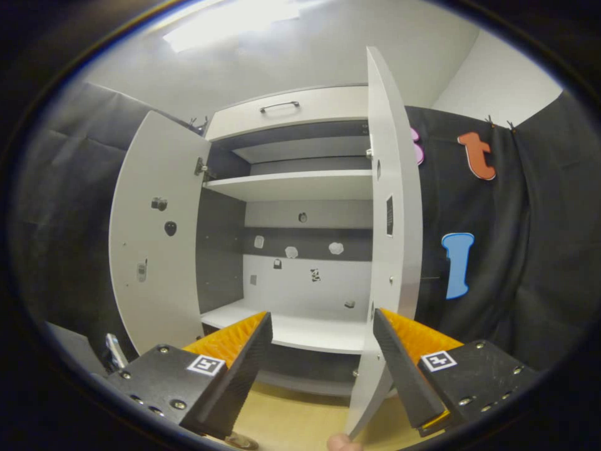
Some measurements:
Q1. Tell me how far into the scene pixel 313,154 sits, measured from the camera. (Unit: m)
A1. It's about 0.663 m away.

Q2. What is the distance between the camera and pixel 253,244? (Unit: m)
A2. I'd say 0.813 m.

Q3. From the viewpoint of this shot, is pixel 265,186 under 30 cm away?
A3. No

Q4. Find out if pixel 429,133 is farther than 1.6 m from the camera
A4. No

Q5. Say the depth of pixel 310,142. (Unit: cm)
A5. Looks like 56.5 cm.

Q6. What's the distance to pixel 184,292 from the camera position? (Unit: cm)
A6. I'd estimate 46.1 cm.

